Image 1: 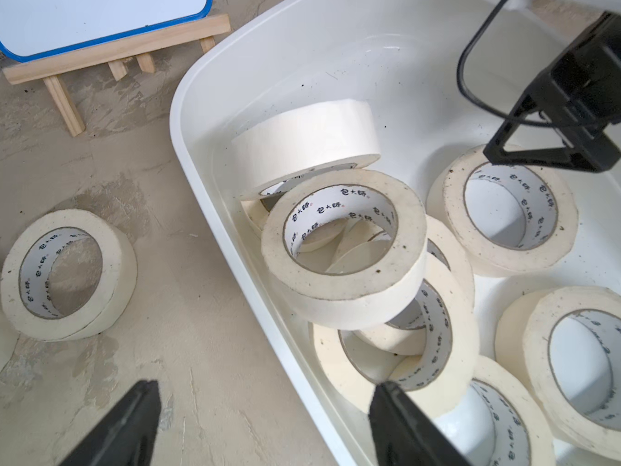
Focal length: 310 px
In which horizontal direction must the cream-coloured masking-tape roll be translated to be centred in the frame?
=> Right.
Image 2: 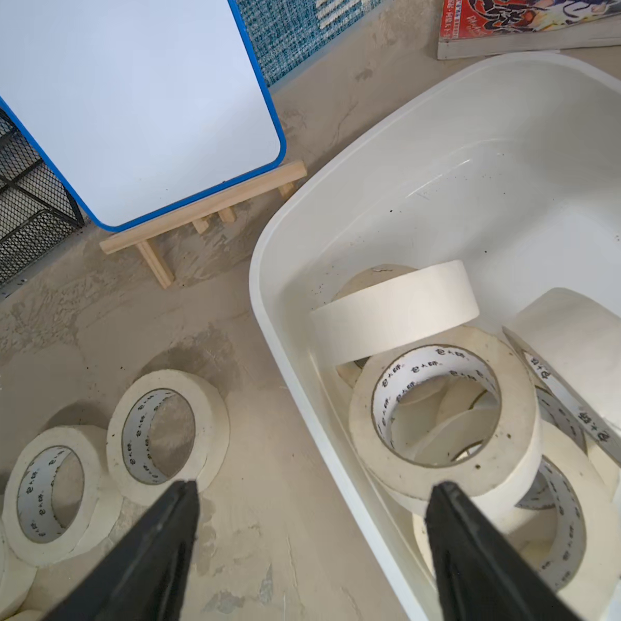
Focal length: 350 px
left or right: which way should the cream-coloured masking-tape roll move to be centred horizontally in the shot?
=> Right.
